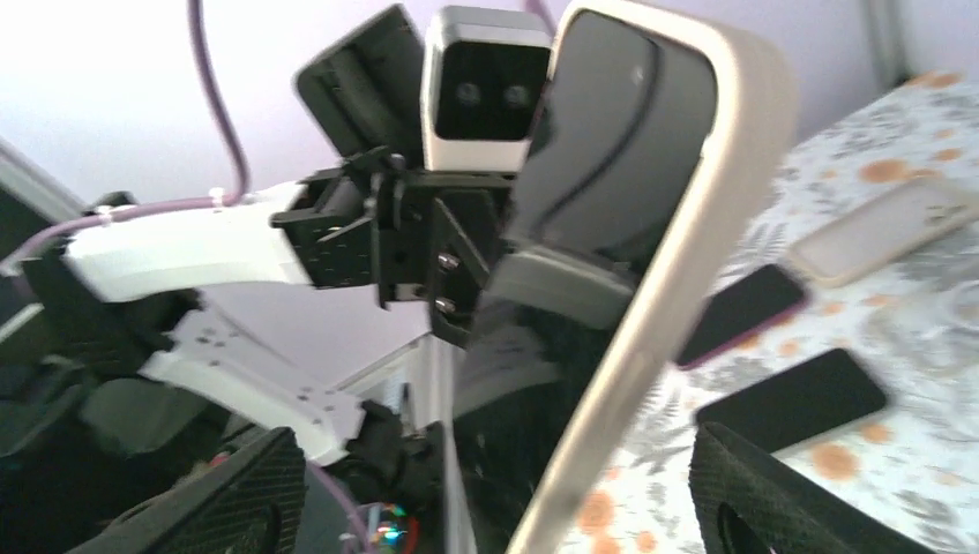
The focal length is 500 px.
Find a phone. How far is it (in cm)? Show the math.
Pixel: (824, 395)
Edge pixels: (776, 374), (805, 440)
Span in the image = √((805 − 776)² + (440 − 374)²) = 72 px
Real span ≈ 6.4 cm
Depth = focal length × real span / span in the image = 500 × 6.4 / 72 = 44.4 cm
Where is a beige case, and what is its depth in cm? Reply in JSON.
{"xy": [929, 207], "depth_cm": 48.2}
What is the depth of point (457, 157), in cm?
19.9
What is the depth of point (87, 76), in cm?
59.5
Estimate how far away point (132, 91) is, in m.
0.607
